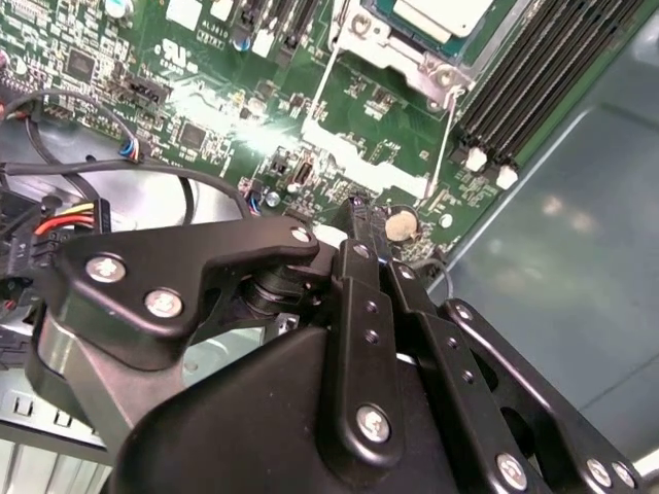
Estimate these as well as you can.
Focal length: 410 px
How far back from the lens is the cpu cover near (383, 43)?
Its depth is about 0.182 m.
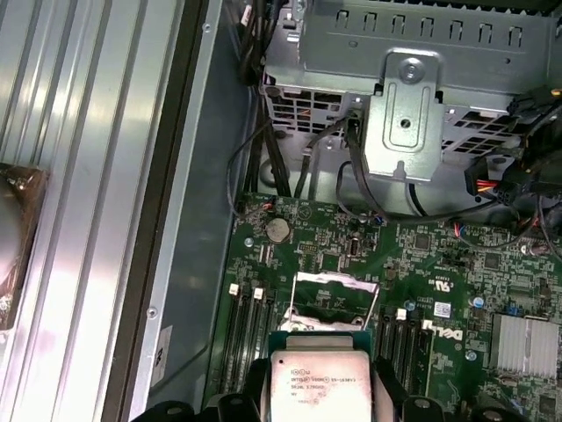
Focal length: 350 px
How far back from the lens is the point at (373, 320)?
Its depth is about 0.290 m.
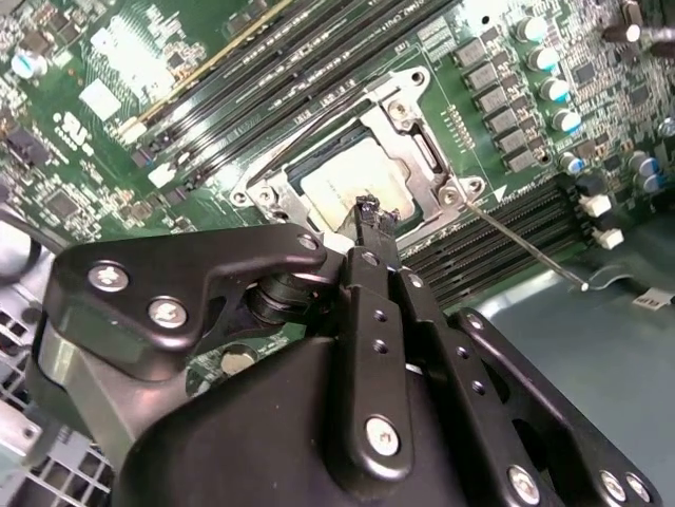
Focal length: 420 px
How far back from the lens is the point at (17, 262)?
Its depth is about 0.225 m.
